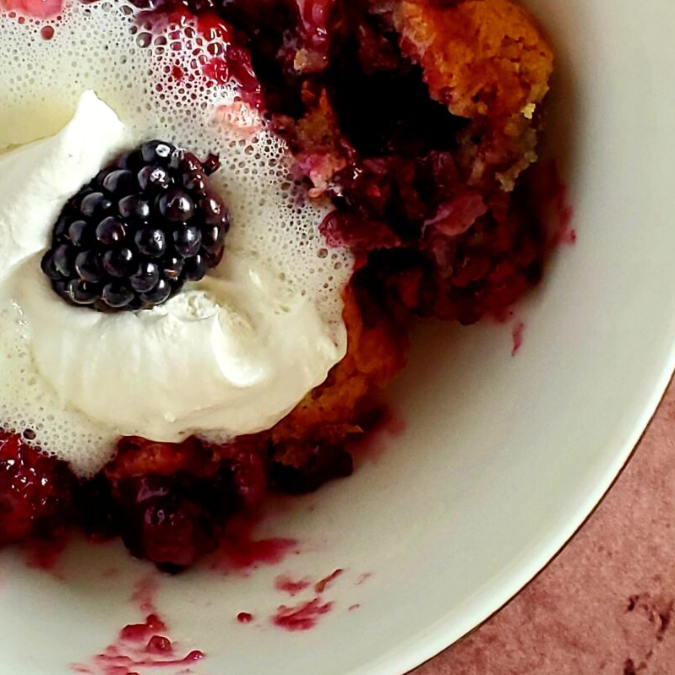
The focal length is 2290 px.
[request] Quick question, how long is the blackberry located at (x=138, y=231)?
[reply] Around 25 millimetres long.
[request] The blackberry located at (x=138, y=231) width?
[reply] Approximately 17 millimetres.
